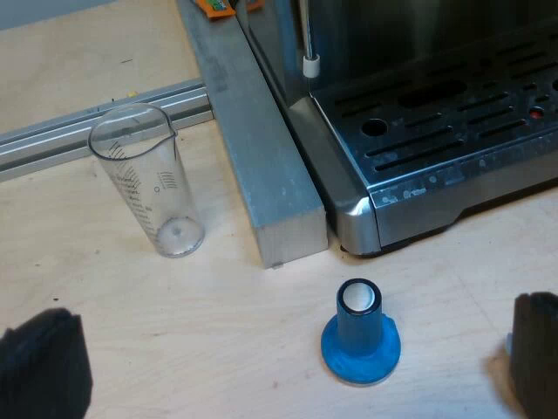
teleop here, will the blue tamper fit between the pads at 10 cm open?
yes
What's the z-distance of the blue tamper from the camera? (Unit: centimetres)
approximately 31.0 cm
